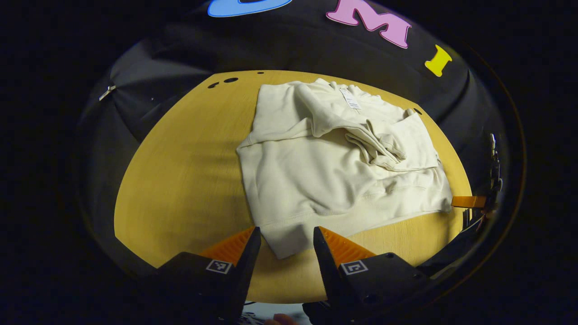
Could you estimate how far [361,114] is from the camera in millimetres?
317

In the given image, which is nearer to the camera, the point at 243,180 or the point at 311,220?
the point at 311,220

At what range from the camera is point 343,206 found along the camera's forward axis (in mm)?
169

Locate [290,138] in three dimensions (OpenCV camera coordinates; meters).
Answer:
(0.002, -0.053, 0.238)

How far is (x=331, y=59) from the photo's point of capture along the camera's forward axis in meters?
0.401

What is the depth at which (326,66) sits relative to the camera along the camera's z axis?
0.442 meters

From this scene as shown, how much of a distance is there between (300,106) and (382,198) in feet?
0.856

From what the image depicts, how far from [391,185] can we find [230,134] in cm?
29.3

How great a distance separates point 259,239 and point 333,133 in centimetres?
22.5

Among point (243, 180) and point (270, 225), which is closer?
point (270, 225)

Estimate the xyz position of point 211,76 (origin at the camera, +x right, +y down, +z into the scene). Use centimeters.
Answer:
(-35.0, -45.8, 46.1)

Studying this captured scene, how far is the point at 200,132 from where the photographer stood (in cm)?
24.7

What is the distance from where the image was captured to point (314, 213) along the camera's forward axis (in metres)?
0.167

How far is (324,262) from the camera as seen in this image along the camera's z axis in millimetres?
80

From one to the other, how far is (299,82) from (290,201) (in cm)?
37.8

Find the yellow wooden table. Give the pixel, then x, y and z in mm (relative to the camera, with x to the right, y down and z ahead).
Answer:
[180,171], at (-180, 11, 192)

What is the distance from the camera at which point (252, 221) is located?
16.1 centimetres

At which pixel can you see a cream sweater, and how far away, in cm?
[334,176], 19.6 cm

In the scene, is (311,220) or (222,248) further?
(311,220)
